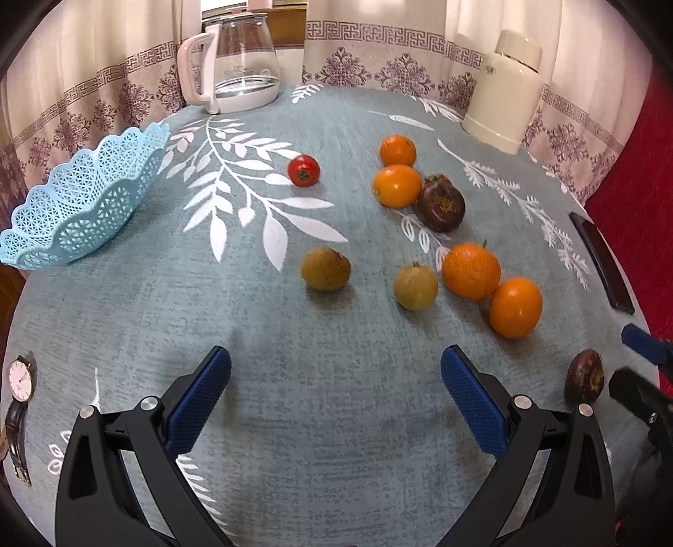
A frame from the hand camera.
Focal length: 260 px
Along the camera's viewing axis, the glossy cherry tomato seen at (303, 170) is twenty centimetres out.
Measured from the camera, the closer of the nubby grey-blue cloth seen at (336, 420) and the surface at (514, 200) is the nubby grey-blue cloth seen at (336, 420).
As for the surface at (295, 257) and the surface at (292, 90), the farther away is the surface at (292, 90).
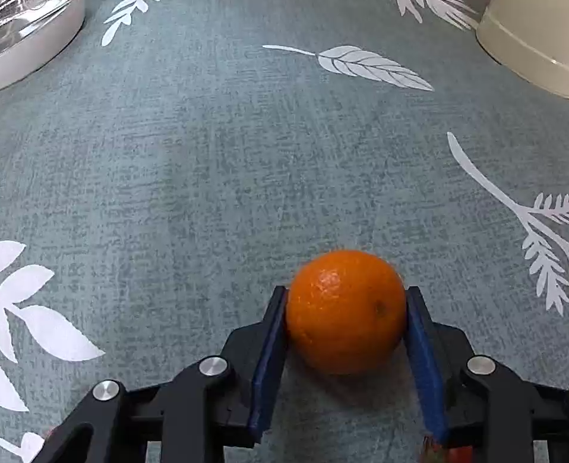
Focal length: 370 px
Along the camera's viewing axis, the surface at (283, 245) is fourteen centimetres out.
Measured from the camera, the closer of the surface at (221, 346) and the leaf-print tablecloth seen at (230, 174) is the surface at (221, 346).
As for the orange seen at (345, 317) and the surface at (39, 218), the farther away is the surface at (39, 218).
